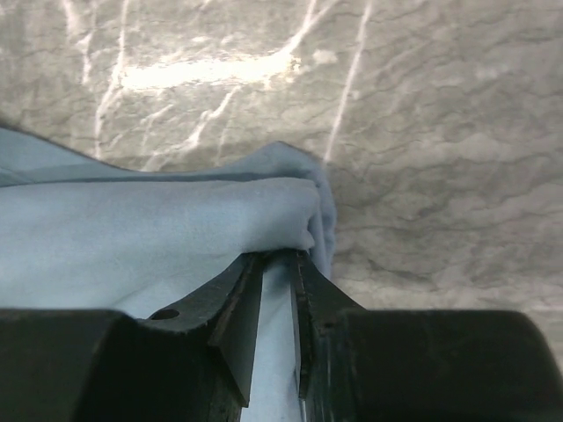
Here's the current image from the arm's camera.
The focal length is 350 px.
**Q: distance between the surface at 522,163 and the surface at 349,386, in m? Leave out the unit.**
0.134

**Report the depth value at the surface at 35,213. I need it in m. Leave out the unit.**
0.173

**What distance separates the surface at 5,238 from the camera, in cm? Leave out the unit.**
17.5

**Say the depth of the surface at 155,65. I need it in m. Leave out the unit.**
0.147

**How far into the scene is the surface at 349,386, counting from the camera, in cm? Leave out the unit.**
3.0

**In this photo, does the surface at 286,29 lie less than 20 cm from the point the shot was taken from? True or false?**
true

